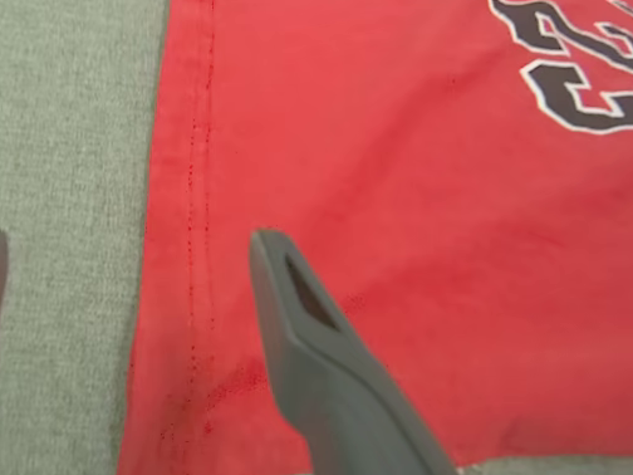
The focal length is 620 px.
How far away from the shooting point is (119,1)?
207 mm

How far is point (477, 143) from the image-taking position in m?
0.22

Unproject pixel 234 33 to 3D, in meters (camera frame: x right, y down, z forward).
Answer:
(-0.028, -0.072, 0.214)

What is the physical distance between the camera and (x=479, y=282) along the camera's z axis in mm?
188

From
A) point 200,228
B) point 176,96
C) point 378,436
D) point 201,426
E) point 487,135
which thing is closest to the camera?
point 378,436

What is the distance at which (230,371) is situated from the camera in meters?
0.14

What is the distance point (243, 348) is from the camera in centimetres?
14.7

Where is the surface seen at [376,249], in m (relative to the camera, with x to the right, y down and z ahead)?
(0.015, 0.003, 0.179)

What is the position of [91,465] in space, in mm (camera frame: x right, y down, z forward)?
(-47, 50, 128)

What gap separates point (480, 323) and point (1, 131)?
140 millimetres

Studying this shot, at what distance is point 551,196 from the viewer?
0.705 ft

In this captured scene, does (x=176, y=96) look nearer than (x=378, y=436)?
No

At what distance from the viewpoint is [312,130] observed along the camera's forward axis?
0.650 feet

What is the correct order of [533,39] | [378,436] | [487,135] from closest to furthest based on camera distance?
1. [378,436]
2. [487,135]
3. [533,39]

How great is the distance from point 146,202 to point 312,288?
0.276 feet

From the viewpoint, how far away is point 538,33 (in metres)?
0.28

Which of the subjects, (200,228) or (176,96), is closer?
(200,228)

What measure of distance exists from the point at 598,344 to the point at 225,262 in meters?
0.10

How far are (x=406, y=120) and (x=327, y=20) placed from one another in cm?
5.4

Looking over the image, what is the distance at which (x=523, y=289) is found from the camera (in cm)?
19.3

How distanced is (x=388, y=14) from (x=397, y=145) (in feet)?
0.23

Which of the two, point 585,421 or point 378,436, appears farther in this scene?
point 585,421
